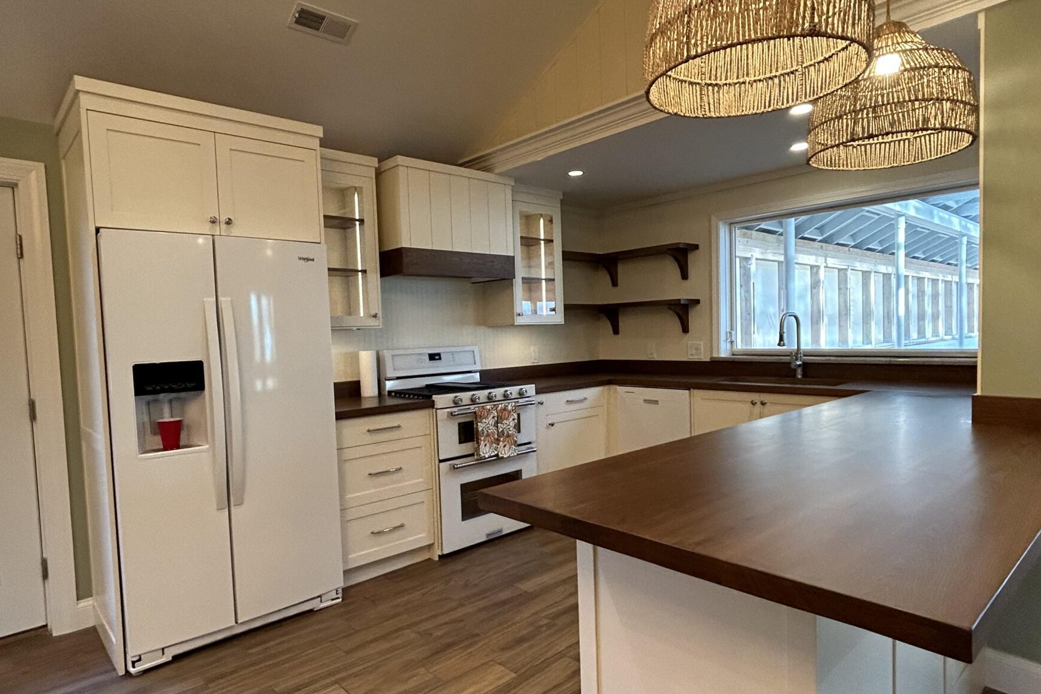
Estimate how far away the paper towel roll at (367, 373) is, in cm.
360.7
